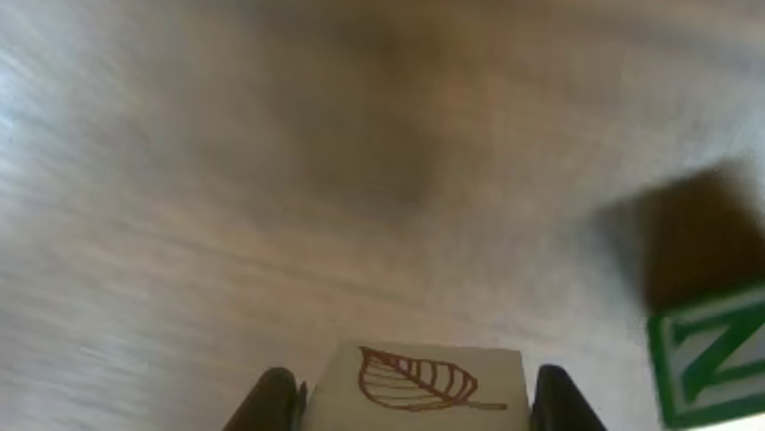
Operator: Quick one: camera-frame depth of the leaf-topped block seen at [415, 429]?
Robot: From the lens, the leaf-topped block seen at [415, 429] is about 79 millimeters away.
